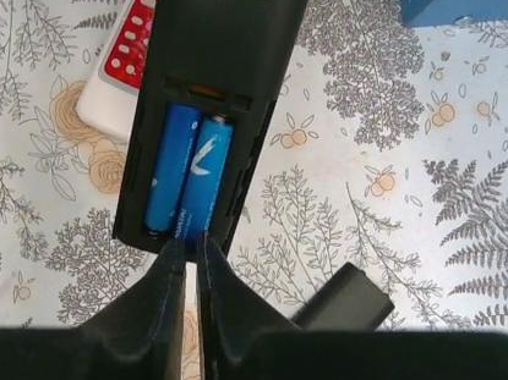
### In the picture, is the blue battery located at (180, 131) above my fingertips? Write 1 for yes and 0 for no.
1

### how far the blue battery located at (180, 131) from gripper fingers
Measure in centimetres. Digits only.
3.6

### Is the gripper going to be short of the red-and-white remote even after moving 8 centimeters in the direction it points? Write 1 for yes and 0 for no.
1

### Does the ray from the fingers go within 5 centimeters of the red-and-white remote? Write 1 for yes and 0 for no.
0

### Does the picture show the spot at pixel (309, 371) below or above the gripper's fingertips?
below

